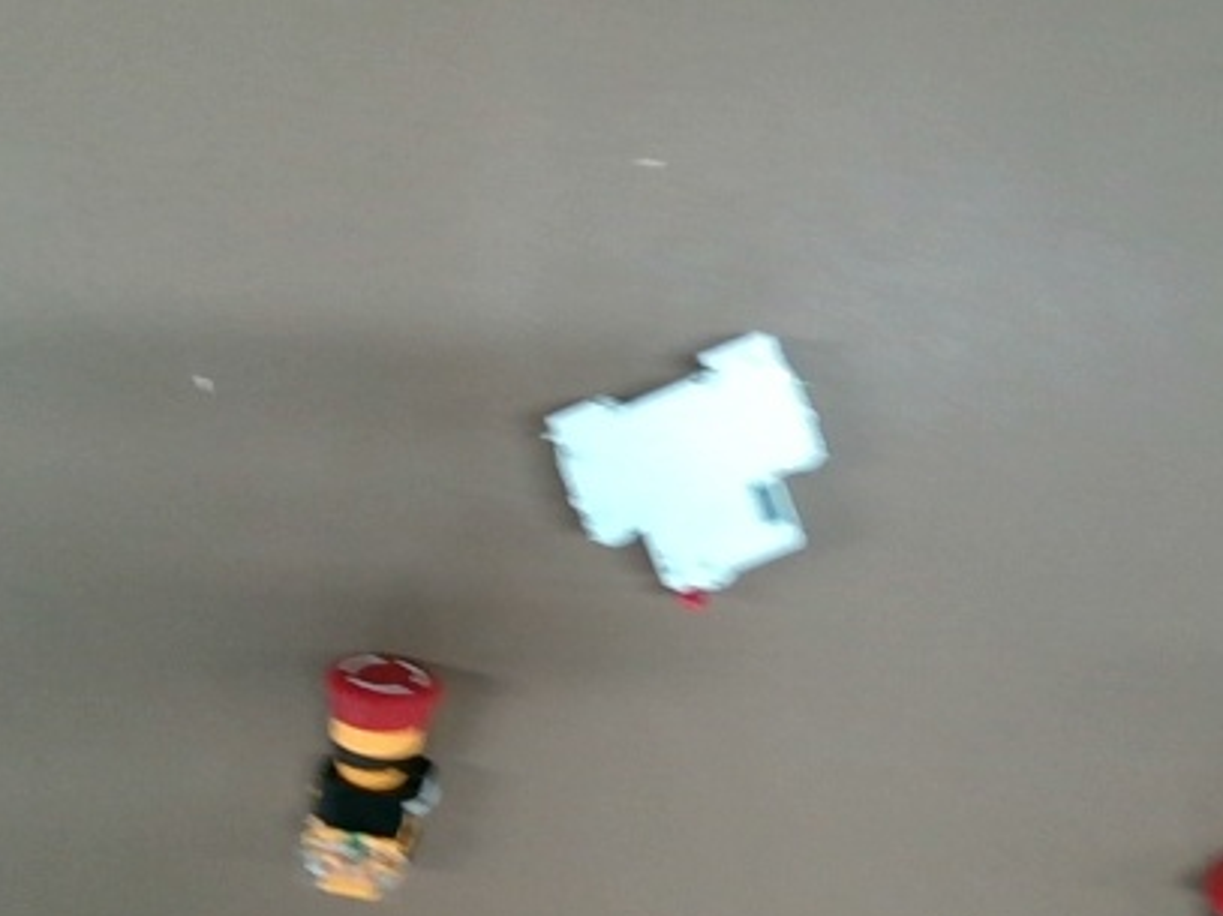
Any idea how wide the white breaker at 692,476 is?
3.2 in

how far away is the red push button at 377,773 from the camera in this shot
15.2 in

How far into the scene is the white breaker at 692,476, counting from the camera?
14.4 in

